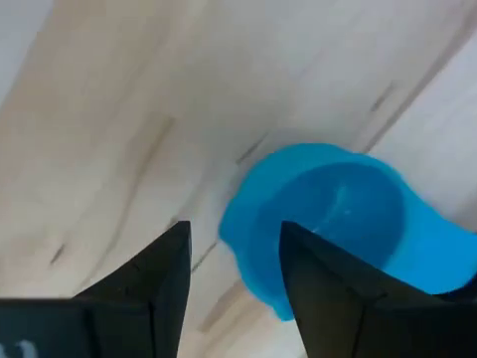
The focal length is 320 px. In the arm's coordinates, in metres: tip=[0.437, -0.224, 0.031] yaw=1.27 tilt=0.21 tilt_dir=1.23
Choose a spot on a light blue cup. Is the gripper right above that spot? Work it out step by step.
Light blue cup: pixel (320, 224)
Going straight down, the gripper lands at: (215, 197)
Error right in the image ≈ 0.037 m
Error up in the image ≈ -0.004 m
Image right, in the arm's axes = (cos(yaw), sin(yaw)) = (cos(1.27), sin(1.27)) = (0.296, 0.955)
Image up, in the arm's axes = (-sin(yaw), cos(yaw)) = (-0.955, 0.296)
Move = error right × image right + error up × image up = 0.037 × (0.296, 0.955) + (-0.004) × (-0.955, 0.296) = (0.015, 0.034) m
New position = tip + move = (0.437, -0.224) + (0.015, 0.034) = (0.452, -0.190) m
Distance to move = √(0.015² + 0.034²) = 0.037 m
Lined up (within 0.02 m)? 0.037 ≥ 0.02, so no
